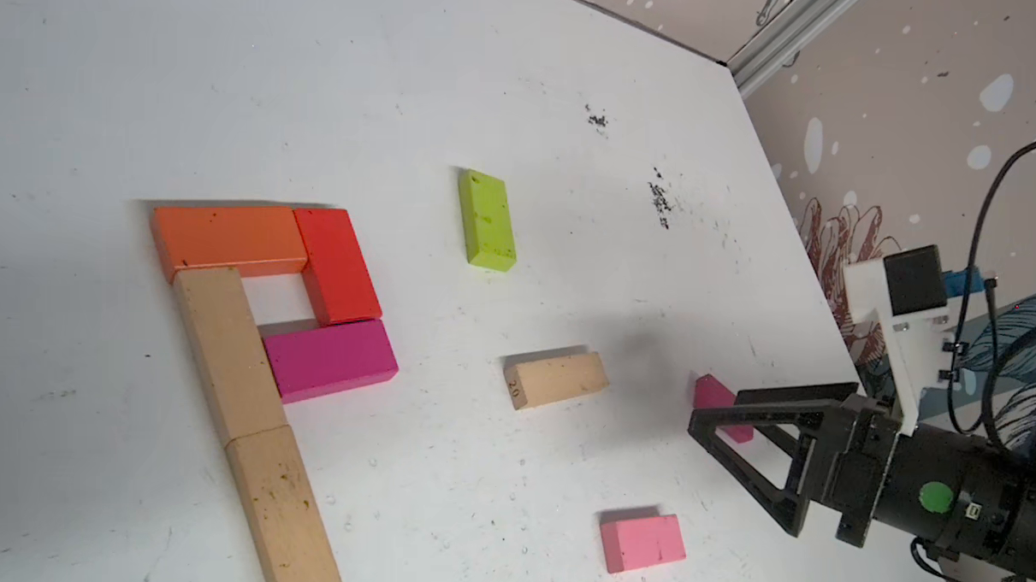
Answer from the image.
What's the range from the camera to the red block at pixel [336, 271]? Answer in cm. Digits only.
30.0

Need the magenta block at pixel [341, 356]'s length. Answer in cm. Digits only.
5.7

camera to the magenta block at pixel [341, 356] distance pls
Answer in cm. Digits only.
28.6

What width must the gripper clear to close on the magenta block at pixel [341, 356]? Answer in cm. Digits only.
3.1

